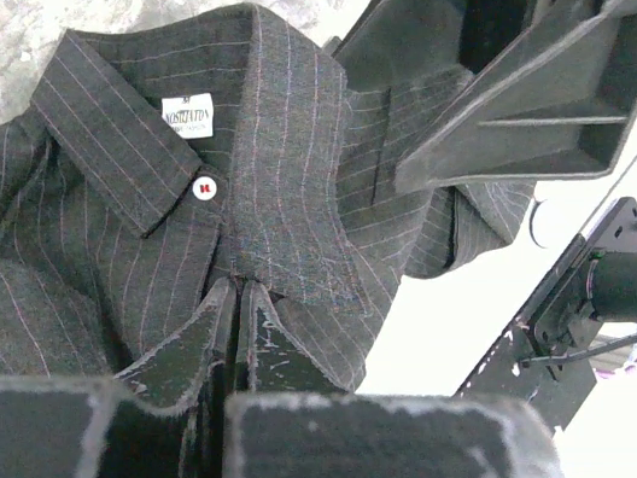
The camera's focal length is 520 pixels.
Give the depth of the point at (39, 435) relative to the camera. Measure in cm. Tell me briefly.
Seen from the camera, the point at (39, 435) lies at a depth of 3.0 cm.
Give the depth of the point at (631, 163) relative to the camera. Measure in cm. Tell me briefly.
Seen from the camera, the point at (631, 163) lies at a depth of 56.5 cm.
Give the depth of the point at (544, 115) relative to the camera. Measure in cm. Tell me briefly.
Seen from the camera, the point at (544, 115) lies at a depth of 18.8 cm.
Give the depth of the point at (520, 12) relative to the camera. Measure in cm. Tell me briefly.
Seen from the camera, the point at (520, 12) lies at a depth of 22.2 cm.
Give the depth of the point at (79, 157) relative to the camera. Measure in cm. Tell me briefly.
Seen from the camera, the point at (79, 157) lies at a depth of 23.7 cm.
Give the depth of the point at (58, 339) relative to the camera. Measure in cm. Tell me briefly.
Seen from the camera, the point at (58, 339) lies at a depth of 17.8 cm.
